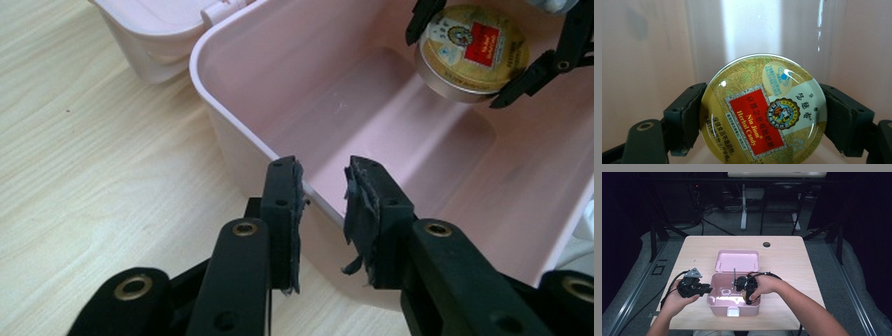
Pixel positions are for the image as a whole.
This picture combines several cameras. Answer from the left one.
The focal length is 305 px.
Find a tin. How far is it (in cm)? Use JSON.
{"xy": [473, 46], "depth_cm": 20.3}
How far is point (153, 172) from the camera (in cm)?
23.5
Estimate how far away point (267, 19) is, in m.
0.164
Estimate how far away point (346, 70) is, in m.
0.283
